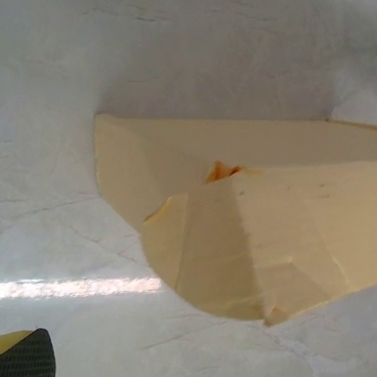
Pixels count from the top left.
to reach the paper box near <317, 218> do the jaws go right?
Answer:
Yep
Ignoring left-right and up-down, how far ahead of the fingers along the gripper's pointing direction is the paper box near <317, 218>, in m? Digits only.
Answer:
0.036
